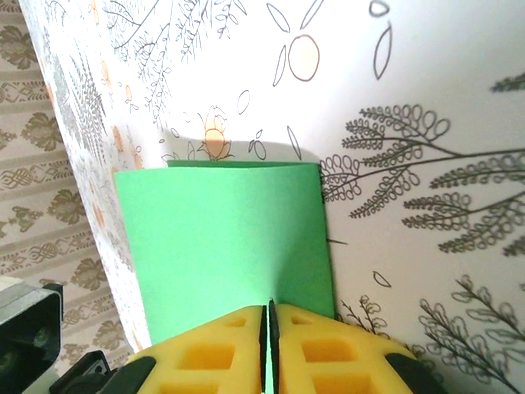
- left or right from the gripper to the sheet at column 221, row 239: Left.
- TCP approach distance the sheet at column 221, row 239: 1.6 cm.
